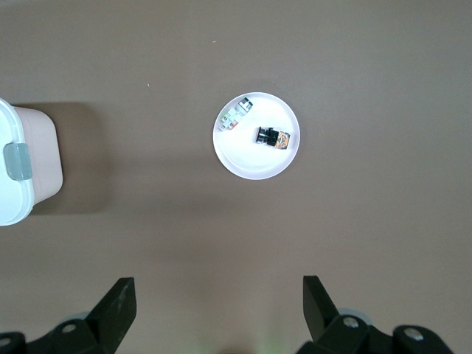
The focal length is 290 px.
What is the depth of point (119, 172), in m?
0.652
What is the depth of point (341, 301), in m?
0.687
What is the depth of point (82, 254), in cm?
69.6
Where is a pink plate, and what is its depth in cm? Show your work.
Pixel: (251, 166)
Opposite edges: (256, 92), (256, 179)
Size in pixels = 179 - 92 = 87 px
Real size ≈ 18.5 cm
Distance from the camera = focal length × real size / size in pixels = 290 × 18.5 / 87 = 61.7 cm
